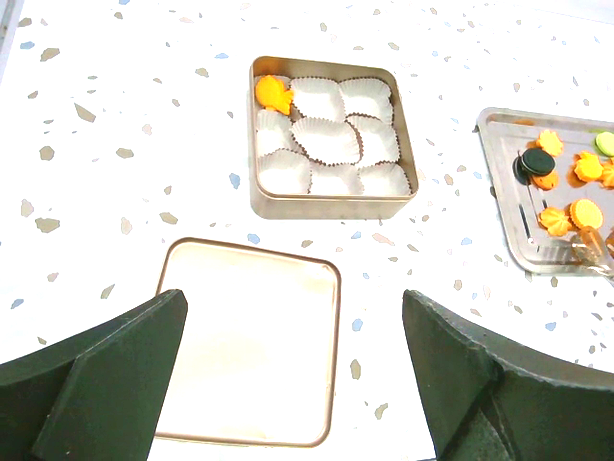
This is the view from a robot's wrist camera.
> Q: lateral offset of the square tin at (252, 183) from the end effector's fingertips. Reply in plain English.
That's 5.4 cm left.
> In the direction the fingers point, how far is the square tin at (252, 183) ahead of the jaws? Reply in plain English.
22.5 cm from the fingertips.
